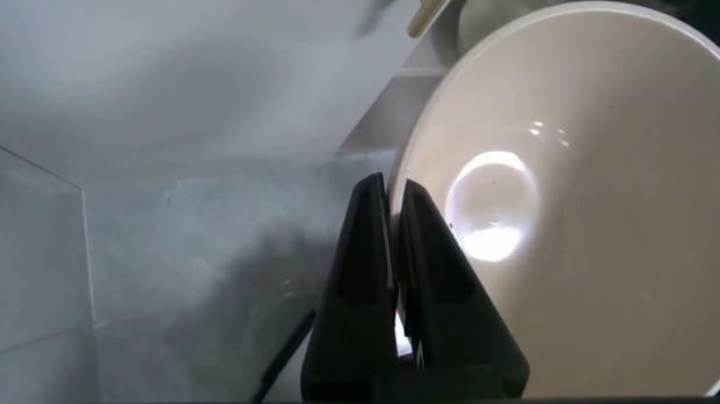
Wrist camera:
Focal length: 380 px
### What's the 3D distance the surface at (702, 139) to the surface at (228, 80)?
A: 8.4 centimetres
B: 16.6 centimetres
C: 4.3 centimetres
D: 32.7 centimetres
D

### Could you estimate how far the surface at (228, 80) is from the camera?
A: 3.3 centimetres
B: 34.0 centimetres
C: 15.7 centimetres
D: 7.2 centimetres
B

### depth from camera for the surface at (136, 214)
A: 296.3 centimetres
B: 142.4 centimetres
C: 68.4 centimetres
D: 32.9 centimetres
C

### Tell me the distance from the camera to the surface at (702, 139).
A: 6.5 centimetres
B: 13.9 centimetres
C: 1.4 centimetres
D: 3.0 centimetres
B

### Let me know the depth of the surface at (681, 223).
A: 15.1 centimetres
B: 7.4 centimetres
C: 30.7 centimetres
A

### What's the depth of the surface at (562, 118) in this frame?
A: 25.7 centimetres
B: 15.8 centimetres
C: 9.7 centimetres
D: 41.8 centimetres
B

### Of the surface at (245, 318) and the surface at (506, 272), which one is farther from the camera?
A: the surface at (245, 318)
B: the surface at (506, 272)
A

